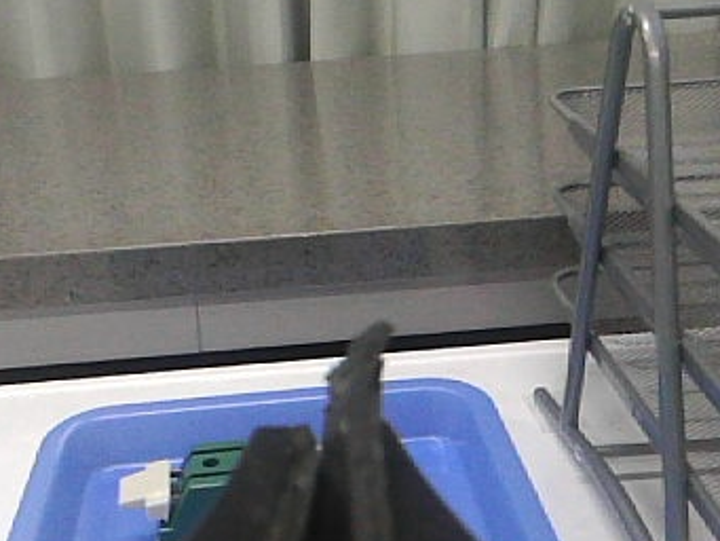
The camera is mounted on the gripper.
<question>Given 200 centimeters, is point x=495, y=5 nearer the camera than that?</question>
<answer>yes</answer>
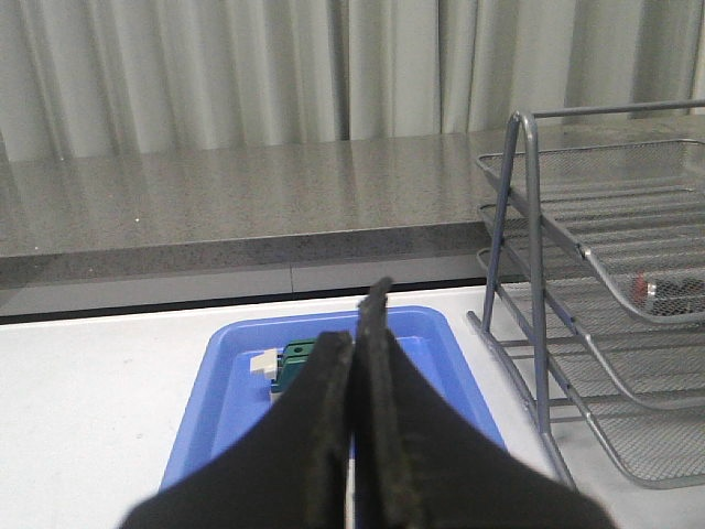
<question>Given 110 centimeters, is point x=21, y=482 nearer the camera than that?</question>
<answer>yes</answer>
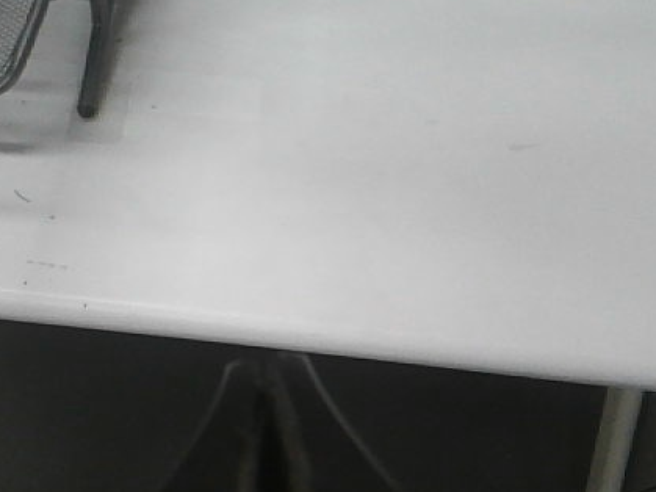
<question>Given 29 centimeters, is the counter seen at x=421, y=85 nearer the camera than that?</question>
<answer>no</answer>
